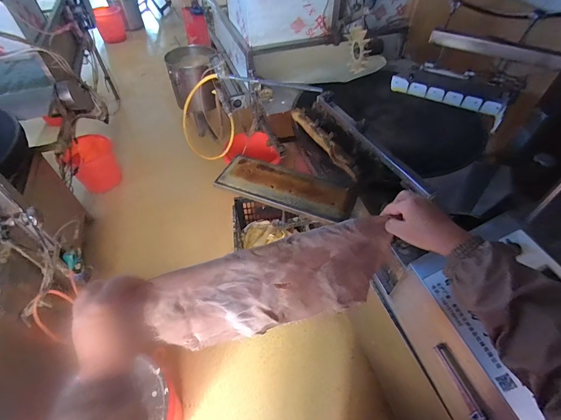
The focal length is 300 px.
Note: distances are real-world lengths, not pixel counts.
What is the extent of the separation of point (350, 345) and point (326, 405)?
9.79 inches

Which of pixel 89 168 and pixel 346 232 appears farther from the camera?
pixel 89 168

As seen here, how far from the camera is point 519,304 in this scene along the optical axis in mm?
327

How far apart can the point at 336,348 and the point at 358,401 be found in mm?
206

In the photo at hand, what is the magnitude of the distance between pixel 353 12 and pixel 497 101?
2.368 ft

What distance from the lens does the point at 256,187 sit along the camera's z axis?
928 millimetres

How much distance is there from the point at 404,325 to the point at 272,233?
781 mm

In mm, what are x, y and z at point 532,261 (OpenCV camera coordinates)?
(555, 113, 659)

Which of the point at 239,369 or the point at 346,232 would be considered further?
the point at 239,369

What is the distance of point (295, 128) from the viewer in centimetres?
117.0

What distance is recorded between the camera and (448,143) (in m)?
1.201

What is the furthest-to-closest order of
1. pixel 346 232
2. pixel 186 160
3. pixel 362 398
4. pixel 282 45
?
pixel 186 160, pixel 282 45, pixel 362 398, pixel 346 232

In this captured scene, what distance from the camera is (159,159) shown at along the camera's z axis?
7.296 ft

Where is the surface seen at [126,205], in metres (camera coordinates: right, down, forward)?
(-1.008, -0.031, 1.957)

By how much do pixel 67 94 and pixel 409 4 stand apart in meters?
2.301

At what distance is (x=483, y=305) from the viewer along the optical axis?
351 millimetres

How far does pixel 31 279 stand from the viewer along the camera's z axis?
1.184 metres

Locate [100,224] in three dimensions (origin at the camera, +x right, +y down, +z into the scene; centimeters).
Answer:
(-112.2, 9.3, 186.6)

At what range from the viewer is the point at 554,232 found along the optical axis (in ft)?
2.504

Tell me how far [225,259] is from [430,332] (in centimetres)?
59.0

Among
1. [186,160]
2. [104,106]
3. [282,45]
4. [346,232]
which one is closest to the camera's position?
[346,232]

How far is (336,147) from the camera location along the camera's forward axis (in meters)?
0.954

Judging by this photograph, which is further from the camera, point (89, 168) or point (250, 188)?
point (89, 168)
